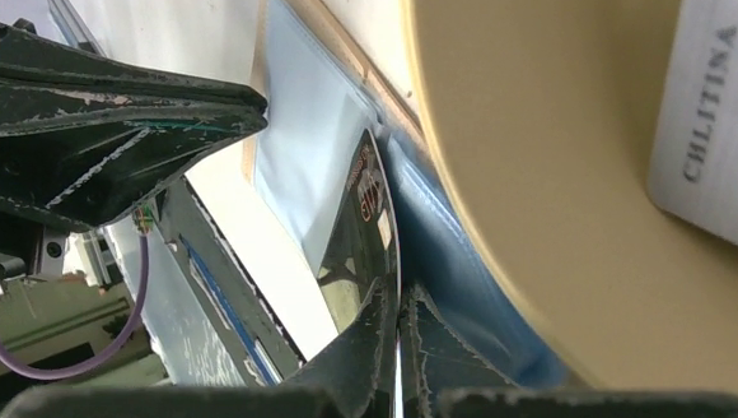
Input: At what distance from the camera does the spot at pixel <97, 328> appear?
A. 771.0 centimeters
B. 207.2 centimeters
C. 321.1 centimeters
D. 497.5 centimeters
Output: D
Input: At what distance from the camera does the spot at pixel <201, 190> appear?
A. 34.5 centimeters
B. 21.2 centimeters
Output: A
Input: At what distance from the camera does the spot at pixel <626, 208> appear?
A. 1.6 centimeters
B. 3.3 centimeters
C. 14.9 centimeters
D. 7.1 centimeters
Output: D
